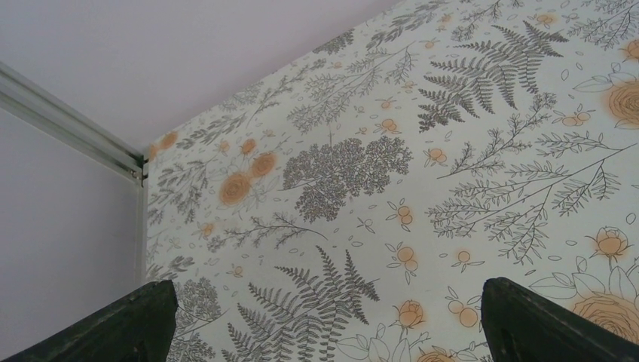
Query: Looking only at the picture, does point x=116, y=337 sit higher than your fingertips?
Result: No.
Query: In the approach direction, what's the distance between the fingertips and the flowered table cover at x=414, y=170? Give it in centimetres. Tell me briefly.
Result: 19.5 centimetres in the pointing direction.
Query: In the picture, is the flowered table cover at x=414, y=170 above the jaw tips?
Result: Yes.
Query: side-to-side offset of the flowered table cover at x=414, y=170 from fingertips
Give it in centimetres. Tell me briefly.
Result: Probably 7.8 centimetres right.
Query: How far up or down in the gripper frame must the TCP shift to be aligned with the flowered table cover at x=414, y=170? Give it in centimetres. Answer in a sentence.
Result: Move 4.3 centimetres down.
